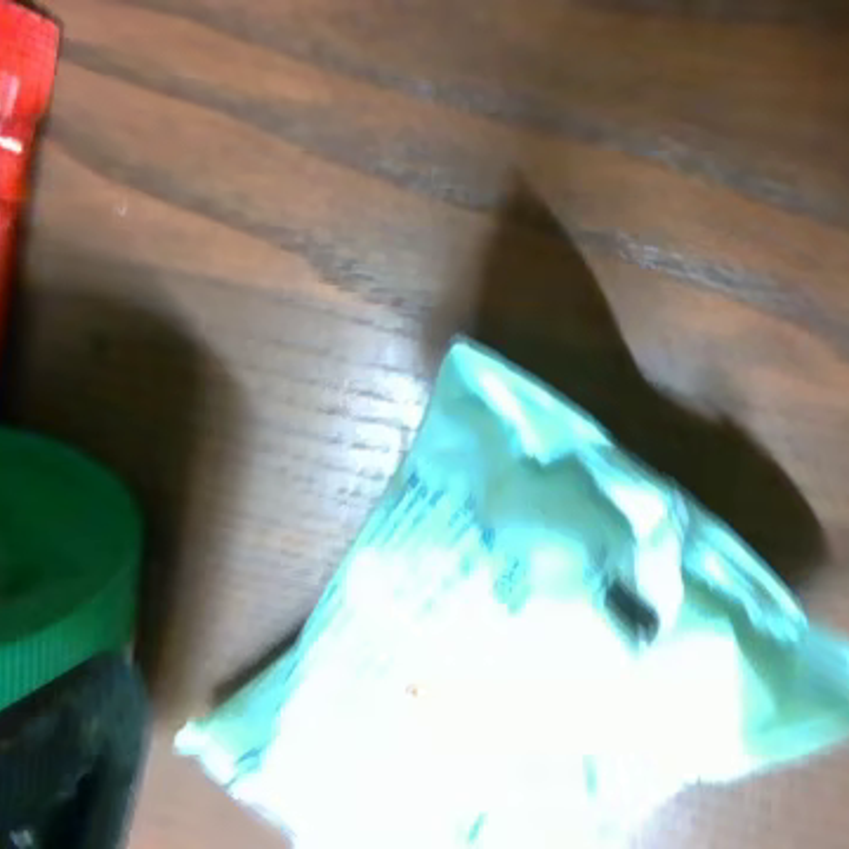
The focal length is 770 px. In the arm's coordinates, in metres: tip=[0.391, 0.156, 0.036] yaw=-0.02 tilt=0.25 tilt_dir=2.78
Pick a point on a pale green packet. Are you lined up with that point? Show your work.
Pale green packet: at (562, 659)
Spot straight below the gripper: (513, 660)
Offset right in the picture ~ 0.007 m
Offset up in the picture ~ 0.002 m
Picture right, in the arm's axes = (cos(yaw), sin(yaw)) = (cos(-0.02), sin(-0.02)) = (1.000, -0.020)
Picture up, in the arm's axes = (-sin(yaw), cos(yaw)) = (0.020, 1.000)
Move = offset right * picture right + offset up * picture up = 0.007 * (1.000, -0.020) + 0.002 * (0.020, 1.000) = (0.007, 0.002) m
Target = tip + move = (0.391, 0.156) + (0.007, 0.002) = (0.398, 0.158) m
Length of the move = sqrt(0.007**2 + 0.002**2) = 0.007 m
Lined up (within 0.02 m)? 0.007 < 0.02, so yes
